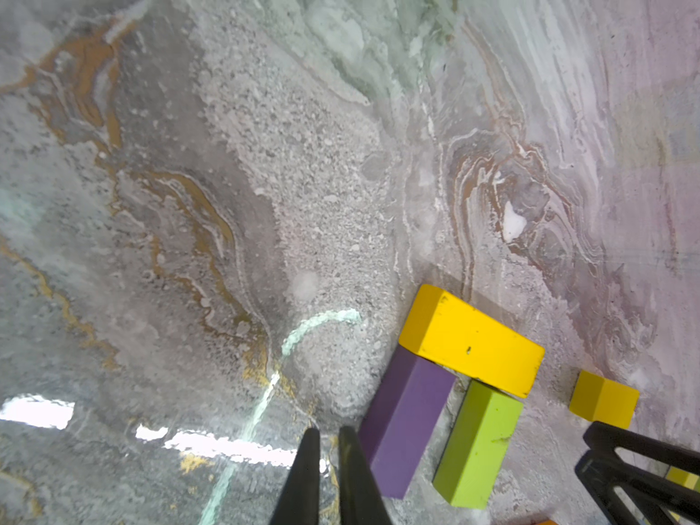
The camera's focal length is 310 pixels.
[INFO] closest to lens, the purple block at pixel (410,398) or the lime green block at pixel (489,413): the purple block
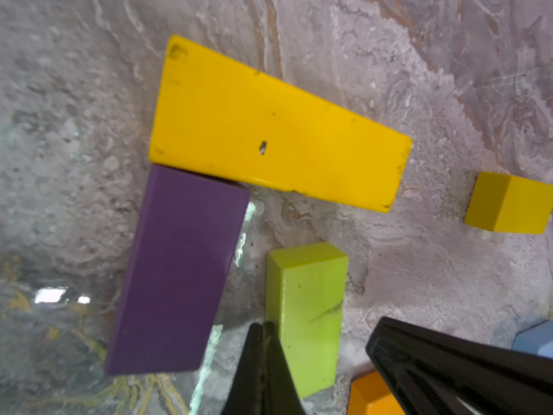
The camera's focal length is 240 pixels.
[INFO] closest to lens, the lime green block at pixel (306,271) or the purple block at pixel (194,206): the purple block
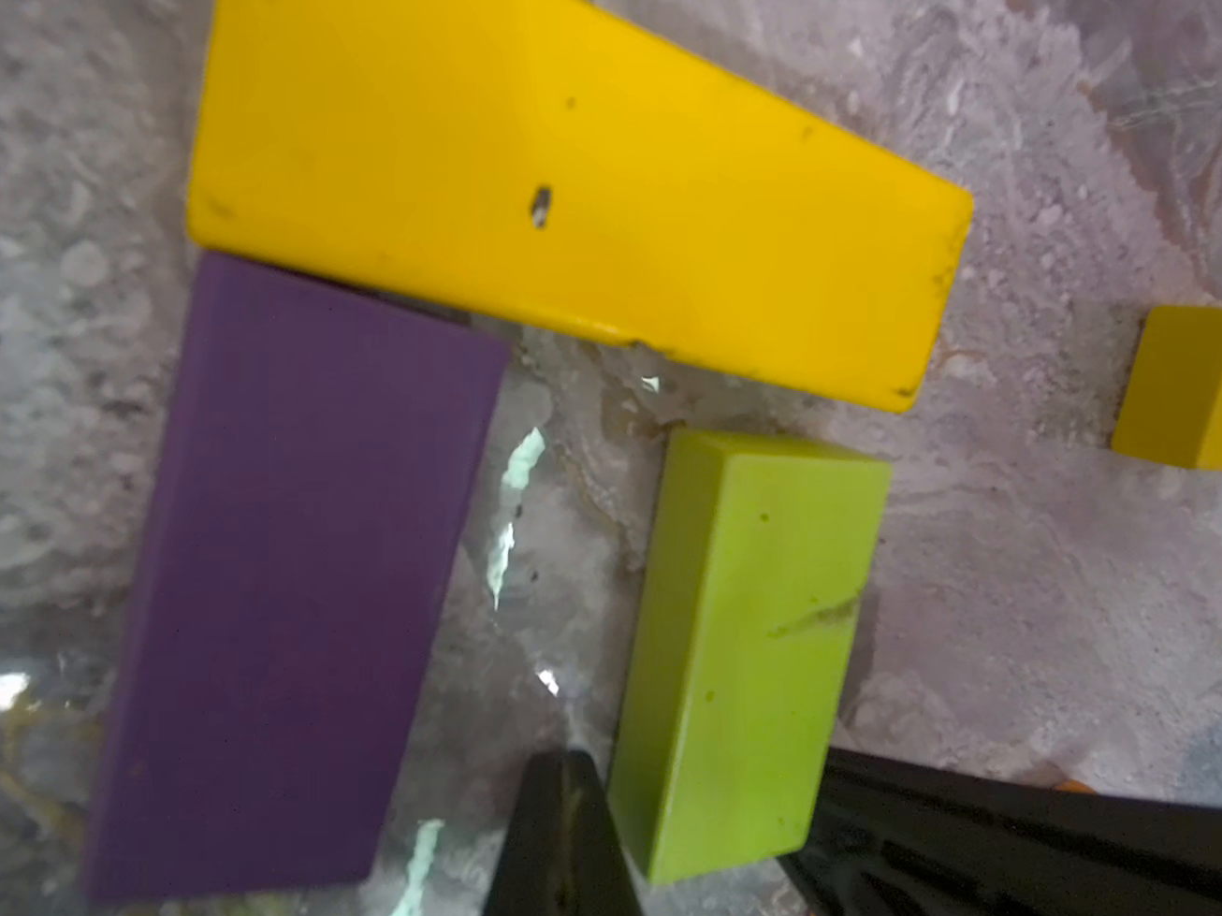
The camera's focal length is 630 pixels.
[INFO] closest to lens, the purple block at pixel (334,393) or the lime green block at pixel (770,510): the purple block
